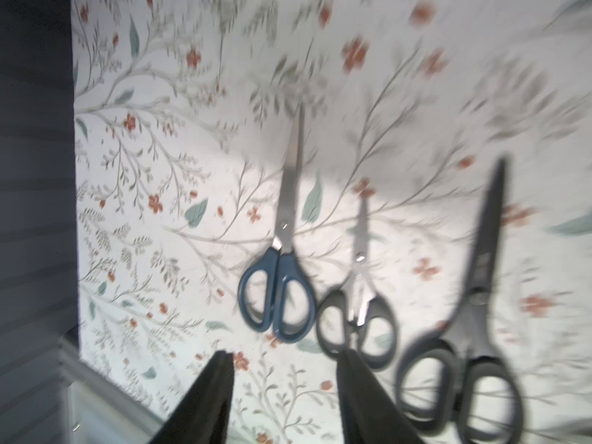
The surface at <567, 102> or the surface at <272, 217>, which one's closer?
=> Looks like the surface at <567, 102>.
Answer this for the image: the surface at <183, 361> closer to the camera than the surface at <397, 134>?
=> Nope
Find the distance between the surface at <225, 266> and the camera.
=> Its depth is about 22.1 centimeters.
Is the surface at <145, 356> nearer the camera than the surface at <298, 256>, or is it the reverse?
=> The surface at <298, 256> is nearer.
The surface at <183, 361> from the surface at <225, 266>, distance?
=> About 12.4 centimeters, straight-line.
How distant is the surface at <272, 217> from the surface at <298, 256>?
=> Close to 3.5 centimeters.
